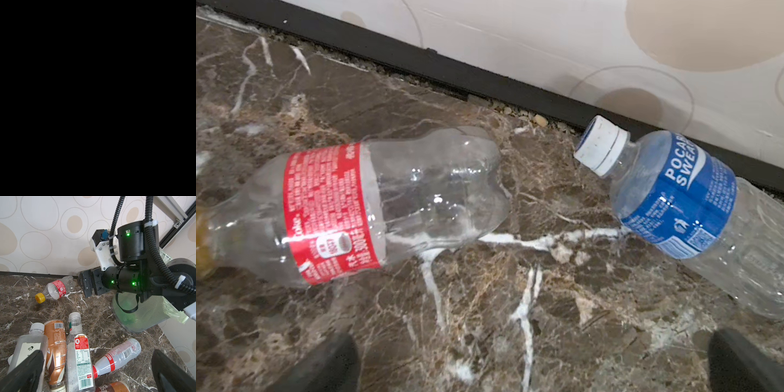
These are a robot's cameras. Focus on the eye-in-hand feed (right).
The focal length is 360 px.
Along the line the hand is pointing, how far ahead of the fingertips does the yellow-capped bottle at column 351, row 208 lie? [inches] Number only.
2.7

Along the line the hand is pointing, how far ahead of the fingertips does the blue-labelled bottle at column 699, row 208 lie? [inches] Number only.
4.0

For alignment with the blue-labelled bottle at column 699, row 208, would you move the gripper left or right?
right

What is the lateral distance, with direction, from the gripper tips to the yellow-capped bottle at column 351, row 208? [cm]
7.8 to the left

